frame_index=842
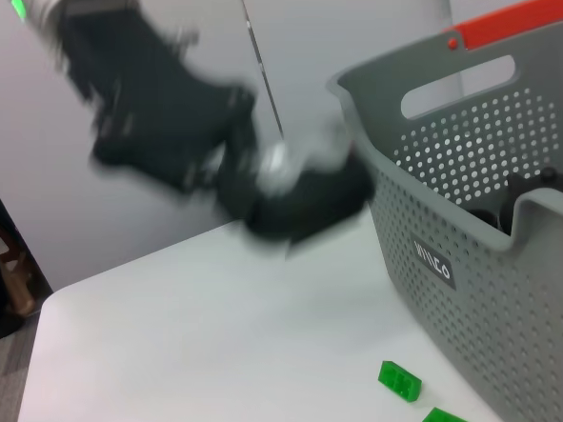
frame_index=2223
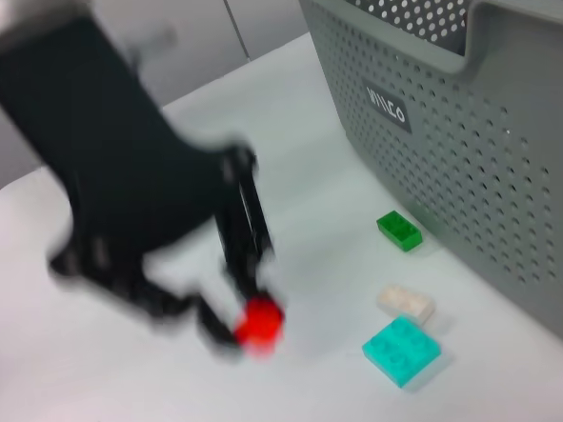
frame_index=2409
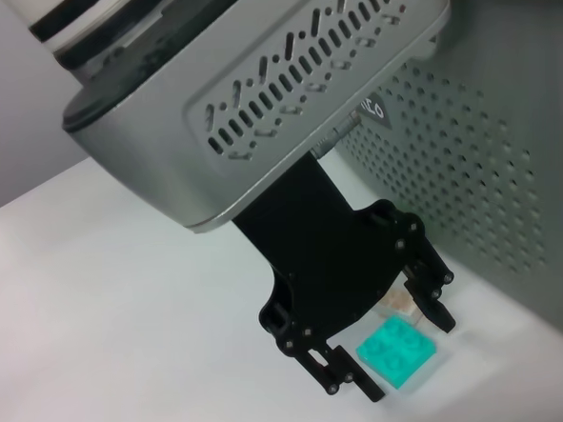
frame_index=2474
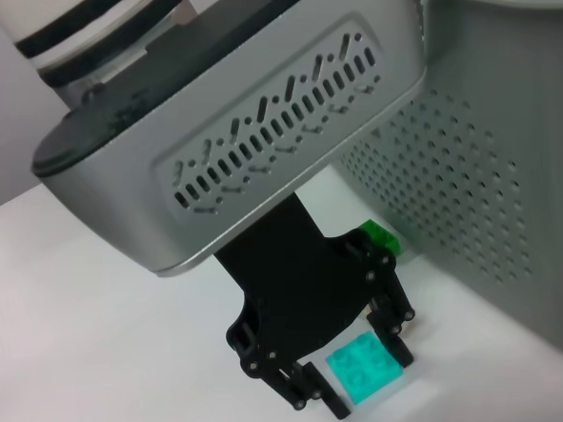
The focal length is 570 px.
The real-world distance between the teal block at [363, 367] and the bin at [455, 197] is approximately 0.103 m.
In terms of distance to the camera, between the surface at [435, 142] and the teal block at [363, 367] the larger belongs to the teal block at [363, 367].
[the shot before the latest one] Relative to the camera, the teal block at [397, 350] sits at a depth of 0.312 m.
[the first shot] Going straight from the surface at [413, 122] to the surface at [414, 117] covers 0.005 m.
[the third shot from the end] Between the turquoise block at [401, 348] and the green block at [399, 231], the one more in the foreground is the turquoise block.
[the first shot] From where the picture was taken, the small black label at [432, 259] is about 0.358 m away.
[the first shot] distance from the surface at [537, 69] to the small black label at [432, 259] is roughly 0.278 m
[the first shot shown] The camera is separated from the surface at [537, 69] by 0.534 m.
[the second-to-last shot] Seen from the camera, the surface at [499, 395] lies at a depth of 0.281 m.
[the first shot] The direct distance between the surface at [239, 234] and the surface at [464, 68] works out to 0.329 m.
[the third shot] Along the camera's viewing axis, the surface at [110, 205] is 0.586 m out.
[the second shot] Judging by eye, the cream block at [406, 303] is 0.347 m from the camera.
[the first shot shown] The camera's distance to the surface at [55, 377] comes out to 0.557 m.
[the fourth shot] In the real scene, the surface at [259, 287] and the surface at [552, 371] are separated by 0.161 m, point to point.
